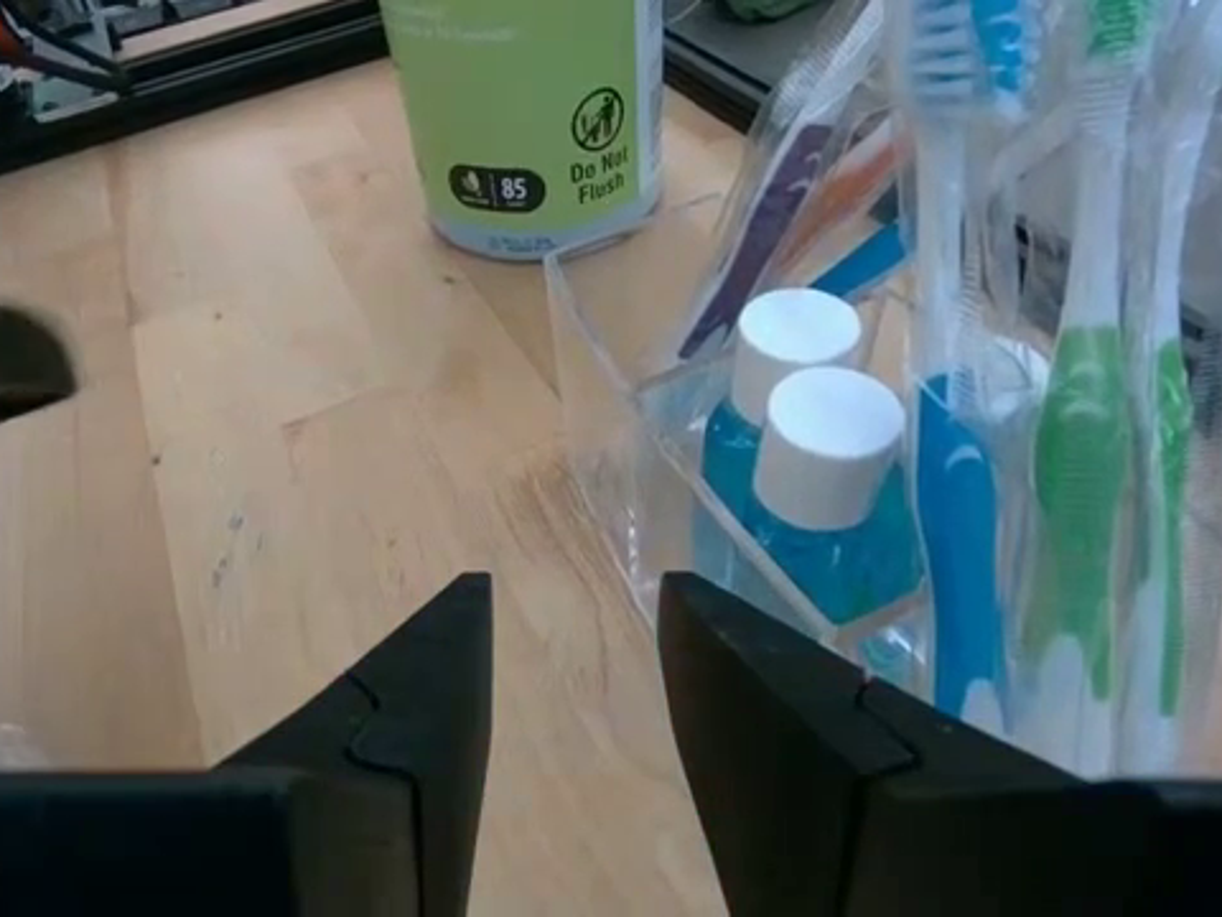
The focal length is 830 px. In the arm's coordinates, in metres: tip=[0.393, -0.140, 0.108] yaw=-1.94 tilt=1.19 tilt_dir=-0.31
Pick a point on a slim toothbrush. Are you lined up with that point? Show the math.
Slim toothbrush: at (1083, 429)
Going straight down, the gripper lands at: (616, 895)
Gap right in the image ~ 0.076 m
Gap up in the image ~ 0.024 m
Image right, in the arm's axes = (cos(yaw), sin(yaw)) = (cos(-1.94), sin(-1.94)) = (-0.361, -0.933)
Image up, in the arm's axes = (-sin(yaw), cos(yaw)) = (0.933, -0.361)
Move = gap right * image right + gap up * image up = 0.076 * (-0.361, -0.933) + 0.024 * (0.933, -0.361) = (-0.005, -0.080) m
New position = tip + move = (0.393, -0.140) + (-0.005, -0.080) = (0.388, -0.220) m
Length of the move = sqrt((-0.005)**2 + (-0.080)**2) = 0.080 m
Lined up (within 0.02 m)? 0.080 >= 0.02, so no
